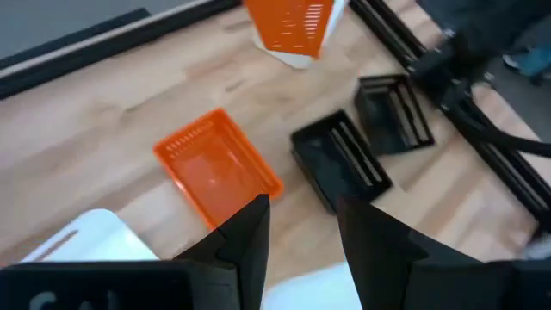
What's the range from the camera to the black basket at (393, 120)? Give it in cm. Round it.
About 56 centimetres from the camera.
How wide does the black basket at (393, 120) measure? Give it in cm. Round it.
Something like 12 centimetres.
